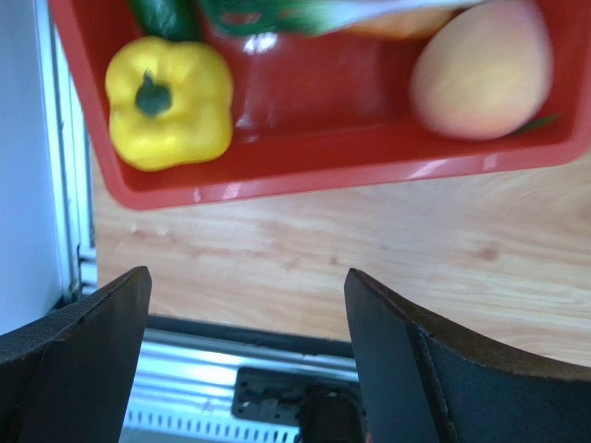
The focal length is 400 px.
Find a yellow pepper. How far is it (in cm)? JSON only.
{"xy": [168, 82], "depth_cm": 22.8}
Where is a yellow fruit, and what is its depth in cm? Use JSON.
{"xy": [483, 69], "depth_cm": 21.4}
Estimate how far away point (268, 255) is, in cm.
35.8
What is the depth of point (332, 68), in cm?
28.6
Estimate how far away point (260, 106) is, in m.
0.302
